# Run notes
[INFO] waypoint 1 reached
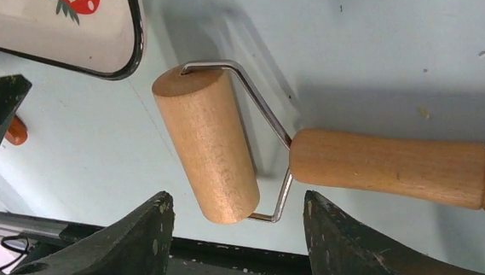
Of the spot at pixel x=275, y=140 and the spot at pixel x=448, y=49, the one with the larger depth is the spot at pixel x=275, y=140.
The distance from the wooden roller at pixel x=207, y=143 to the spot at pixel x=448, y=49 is 11.5cm.
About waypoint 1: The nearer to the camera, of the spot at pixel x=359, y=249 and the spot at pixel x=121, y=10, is the spot at pixel x=359, y=249.
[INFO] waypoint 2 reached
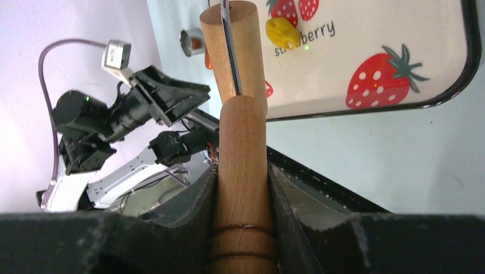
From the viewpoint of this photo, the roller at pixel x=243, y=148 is 12.5cm away.
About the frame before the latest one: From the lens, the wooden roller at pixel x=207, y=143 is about 19.1cm away.
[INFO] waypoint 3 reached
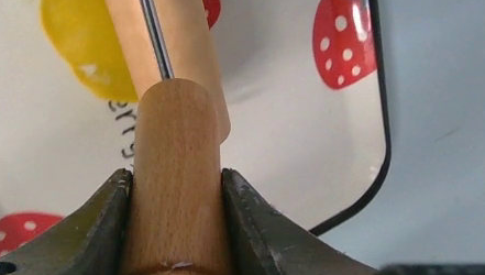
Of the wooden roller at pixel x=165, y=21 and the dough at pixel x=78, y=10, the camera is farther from the dough.
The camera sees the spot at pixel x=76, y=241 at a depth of 8.4cm.
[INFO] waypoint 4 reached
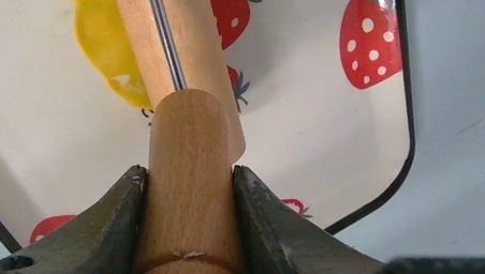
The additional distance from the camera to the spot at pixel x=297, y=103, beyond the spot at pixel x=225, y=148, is 16.4cm.
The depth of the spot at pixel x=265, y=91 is 28.5cm.
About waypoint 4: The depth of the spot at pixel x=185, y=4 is 18.4cm.
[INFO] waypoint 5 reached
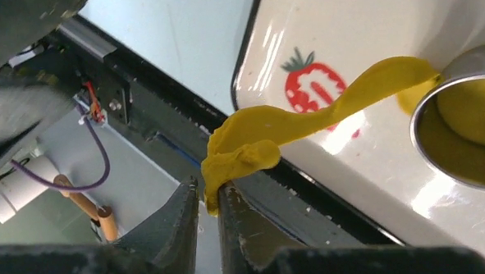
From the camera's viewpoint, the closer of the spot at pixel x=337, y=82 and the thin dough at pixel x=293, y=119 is the thin dough at pixel x=293, y=119.
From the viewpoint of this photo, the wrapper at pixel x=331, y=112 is 16.1cm away.
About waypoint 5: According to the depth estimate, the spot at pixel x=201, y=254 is 53.1cm from the camera.
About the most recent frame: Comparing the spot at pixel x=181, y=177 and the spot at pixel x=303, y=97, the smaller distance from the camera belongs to the spot at pixel x=303, y=97.
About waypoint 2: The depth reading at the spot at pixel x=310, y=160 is 40.0cm.
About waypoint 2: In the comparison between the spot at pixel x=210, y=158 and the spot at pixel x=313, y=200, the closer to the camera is the spot at pixel x=313, y=200.
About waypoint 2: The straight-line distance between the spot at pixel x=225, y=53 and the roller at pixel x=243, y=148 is 7.7cm.
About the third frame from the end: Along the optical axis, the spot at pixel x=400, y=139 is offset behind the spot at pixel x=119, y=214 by 27.0cm.
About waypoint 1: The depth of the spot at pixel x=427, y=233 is 20.5cm.
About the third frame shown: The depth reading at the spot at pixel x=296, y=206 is 35.0cm.
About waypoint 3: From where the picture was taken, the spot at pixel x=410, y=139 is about 38.2cm away.
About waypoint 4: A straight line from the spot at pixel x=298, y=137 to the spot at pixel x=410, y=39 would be 10.0cm long.
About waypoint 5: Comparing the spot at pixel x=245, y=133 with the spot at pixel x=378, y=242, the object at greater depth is the spot at pixel x=378, y=242.
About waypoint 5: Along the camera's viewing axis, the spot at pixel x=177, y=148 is 39.7cm out.
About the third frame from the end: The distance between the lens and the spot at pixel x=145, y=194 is 11.5cm.
